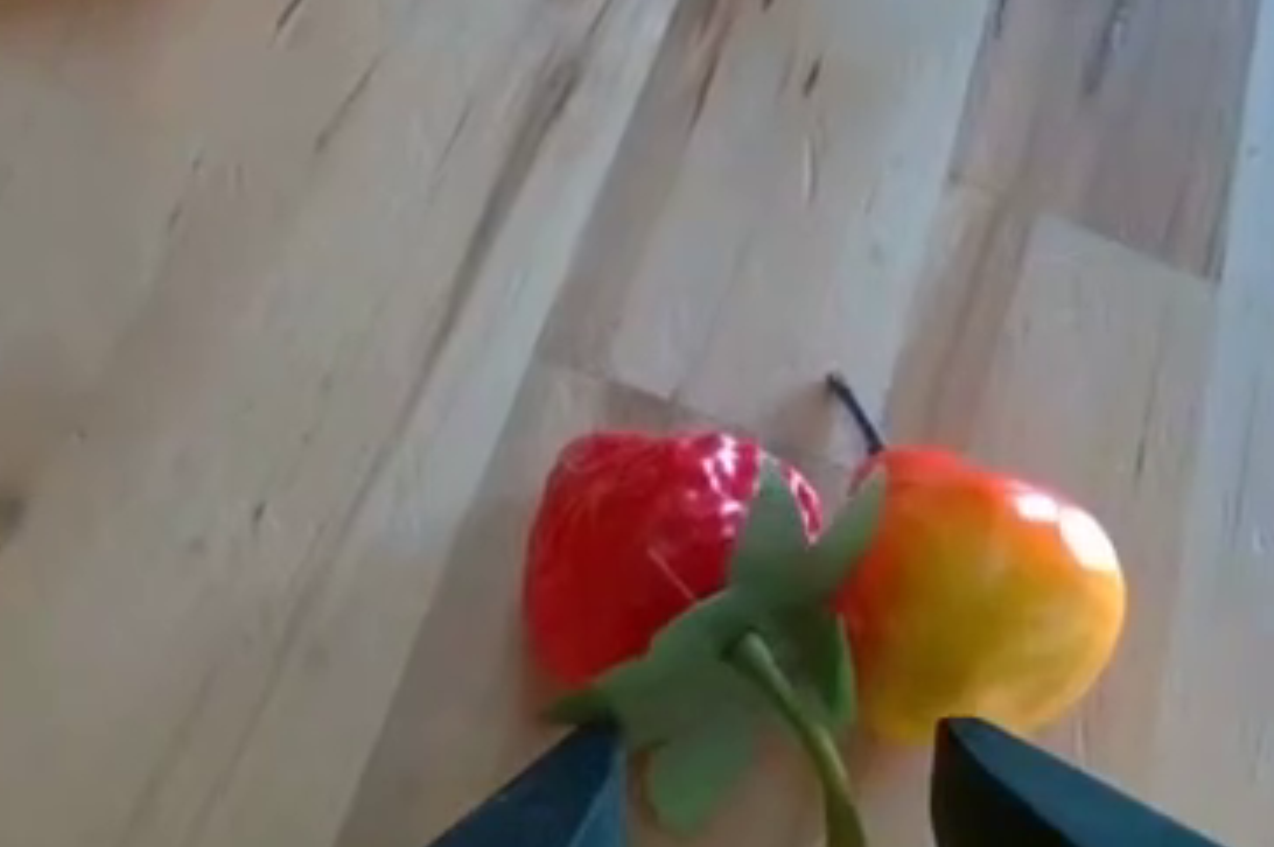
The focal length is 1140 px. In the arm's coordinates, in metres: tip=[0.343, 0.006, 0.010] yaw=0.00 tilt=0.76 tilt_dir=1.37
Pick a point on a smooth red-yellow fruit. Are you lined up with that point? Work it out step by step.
Smooth red-yellow fruit: at (985, 593)
Where the gripper would land if lowered vertically: (759, 788)
Error right in the picture ≈ 0.018 m
Error up in the picture ≈ 0.017 m
Picture right, in the arm's axes = (cos(yaw), sin(yaw)) = (cos(0.00), sin(0.00)) = (1.000, 0.000)
Picture up, in the arm's axes = (-sin(yaw), cos(yaw)) = (0.000, 1.000)
Move = error right · picture right + error up · picture up = 0.018 · (1.000, 0.000) + 0.017 · (0.000, 1.000) = (0.018, 0.017) m
New position = tip + move = (0.343, 0.006) + (0.018, 0.017) = (0.361, 0.023) m
Distance to move = √(0.018² + 0.017²) = 0.025 m
Lined up (within 0.02 m)? 0.025 ≥ 0.02, so no
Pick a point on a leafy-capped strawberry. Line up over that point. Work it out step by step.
Leafy-capped strawberry: at (642, 547)
Where the gripper would land if lowered vertically: (759, 788)
Error right in the picture ≈ -0.016 m
Error up in the picture ≈ 0.020 m
Picture right, in the arm's axes = (cos(yaw), sin(yaw)) = (cos(0.00), sin(0.00)) = (1.000, 0.000)
Picture up, in the arm's axes = (-sin(yaw), cos(yaw)) = (0.000, 1.000)
Move = error right · picture right + error up · picture up = -0.016 · (1.000, 0.000) + 0.020 · (0.000, 1.000) = (-0.016, 0.020) m
New position = tip + move = (0.343, 0.006) + (-0.016, 0.020) = (0.327, 0.026) m
Distance to move = √((-0.016)² + 0.020²) = 0.026 m
Lined up to begin with (within 0.02 m)? 0.026 ≥ 0.02, so no
